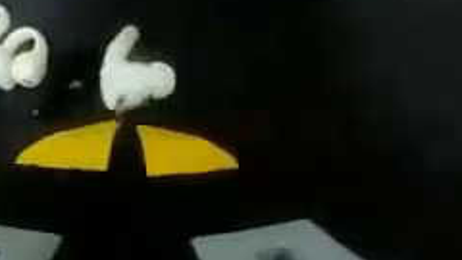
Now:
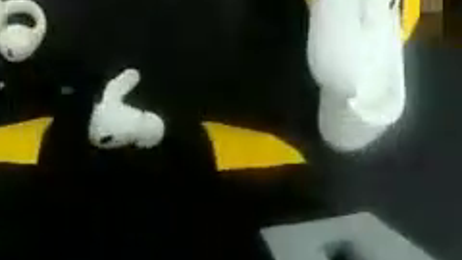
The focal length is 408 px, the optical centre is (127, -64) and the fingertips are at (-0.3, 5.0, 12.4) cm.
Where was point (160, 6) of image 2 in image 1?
out of view
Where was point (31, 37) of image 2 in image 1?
[35, 57]
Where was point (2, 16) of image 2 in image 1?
[7, 55]
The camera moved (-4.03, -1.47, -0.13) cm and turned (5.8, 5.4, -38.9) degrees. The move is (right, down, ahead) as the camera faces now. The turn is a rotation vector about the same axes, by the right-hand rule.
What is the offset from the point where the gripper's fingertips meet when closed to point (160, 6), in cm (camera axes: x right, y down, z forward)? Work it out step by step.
Same point in image 1: out of view, so can't triangulate
Depth: about 16.3 cm
Right of the camera = (x - centre x) * depth / focal length = (160 - 127) * 16.3 / 408 = 1.3 cm
Down from the camera = (y - centre y) * depth / focal length = (6 - (-64)) * 16.3 / 408 = 2.8 cm
Offset = (right, down, depth) - fingertips = (1.3, 2.8, 16.3) - (-0.3, 5.0, 12.4) = (1.6, -2.2, 3.9) cm
Between the fingers? no
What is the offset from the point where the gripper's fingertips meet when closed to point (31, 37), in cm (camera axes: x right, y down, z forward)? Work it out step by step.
Same point in image 1: (35, 57)
Lens distortion: small
Without the rotation = (35, 57) rotated by (-5.8, -5.4, 38.9) degrees = (-80, 1)
Shift in x = -80 - 31 = -111 px
Pixels from centre = -80 - 127 = -207 px
Depth = (focal length * move right - pixels from centre * move ahead) / shift = (408 * (-4.03) - (-207) * (-0.13)) / (-111) = (-1644.24 - 26.91) / (-111) = -1671.15 / (-111) = 15.1 cm
Right of the camera: about -3.7 cm
Down from the camera: about 3.9 cm
Offset = (right, down, depth) - fingertips = (-3.7, 3.9, 15.1) - (-0.3, 5.0, 12.4) = (-3.4, -1.1, 2.7) cm
Between the fingers? no
